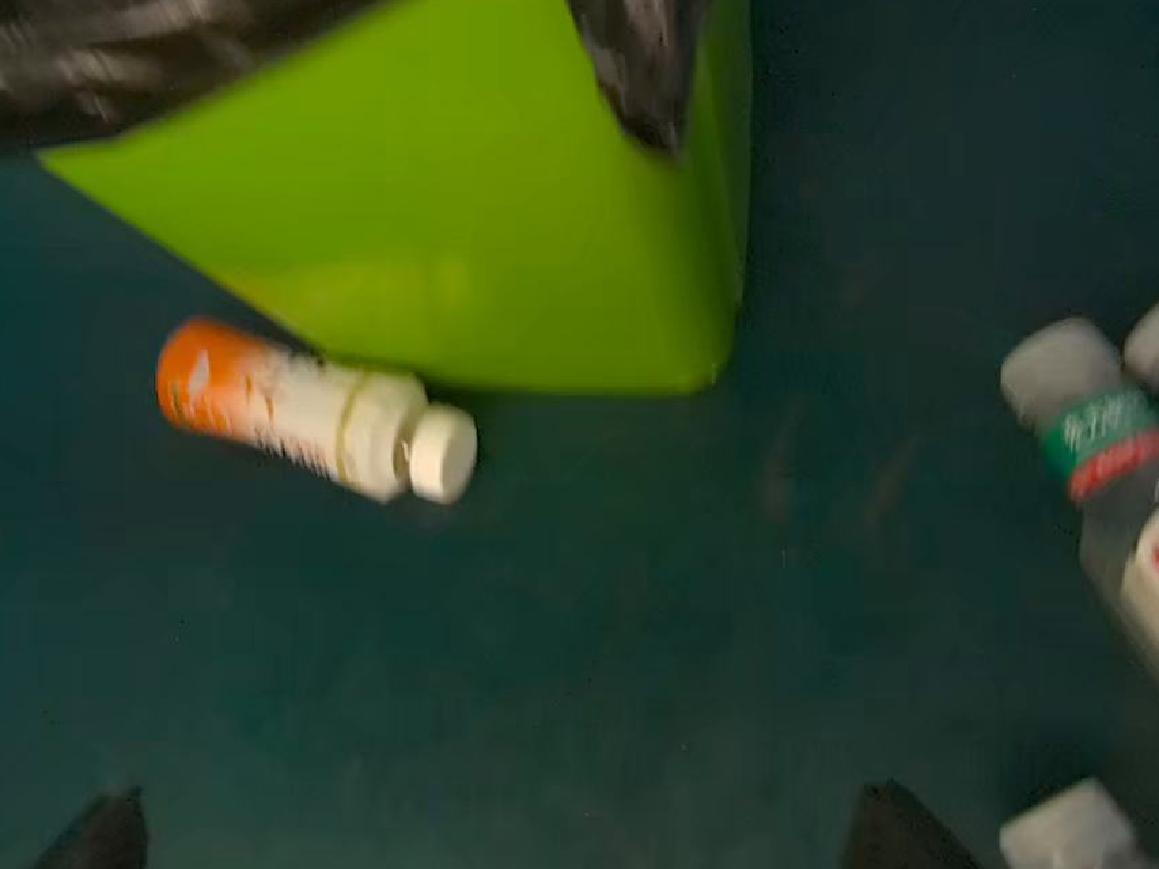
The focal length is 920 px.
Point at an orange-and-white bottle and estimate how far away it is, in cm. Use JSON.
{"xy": [359, 425], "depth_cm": 45.9}
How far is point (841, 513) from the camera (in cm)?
41.7
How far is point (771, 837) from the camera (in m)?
0.379
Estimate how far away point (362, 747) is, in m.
0.455
